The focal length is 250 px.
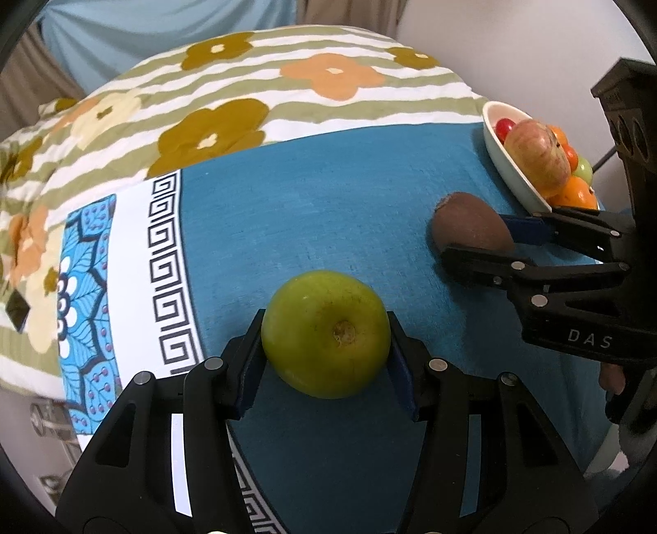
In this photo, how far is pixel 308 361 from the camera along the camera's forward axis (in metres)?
0.075

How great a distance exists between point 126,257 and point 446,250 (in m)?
0.201

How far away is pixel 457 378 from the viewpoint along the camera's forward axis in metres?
0.067

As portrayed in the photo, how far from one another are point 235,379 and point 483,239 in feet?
0.446

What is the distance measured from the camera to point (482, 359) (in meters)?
0.125

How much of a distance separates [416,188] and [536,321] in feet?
0.434

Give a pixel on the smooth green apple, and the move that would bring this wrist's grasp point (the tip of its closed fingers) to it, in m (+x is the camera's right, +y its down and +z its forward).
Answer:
(326, 332), offset (0.000, -0.008, -0.051)

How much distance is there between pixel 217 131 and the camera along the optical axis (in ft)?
1.449

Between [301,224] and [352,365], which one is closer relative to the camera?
[352,365]

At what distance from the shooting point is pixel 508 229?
0.128 metres

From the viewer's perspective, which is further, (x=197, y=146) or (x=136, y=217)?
(x=197, y=146)

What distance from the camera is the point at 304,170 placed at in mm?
176

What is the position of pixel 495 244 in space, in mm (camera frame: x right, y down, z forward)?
(97, -4, 121)

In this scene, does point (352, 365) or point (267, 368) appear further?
point (267, 368)

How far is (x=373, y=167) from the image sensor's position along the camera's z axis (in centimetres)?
18.3

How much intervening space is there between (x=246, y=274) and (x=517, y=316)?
7.23 inches

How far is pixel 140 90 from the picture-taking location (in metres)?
0.512

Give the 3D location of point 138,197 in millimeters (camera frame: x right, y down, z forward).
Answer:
(-146, -42, 154)
